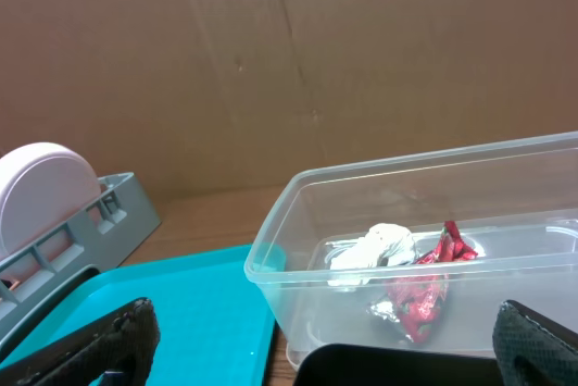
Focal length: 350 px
gripper advance to level with the teal tray at [214, 315] ... 22.2 centimetres.
the teal tray at [214, 315] left/right of gripper ... Left.
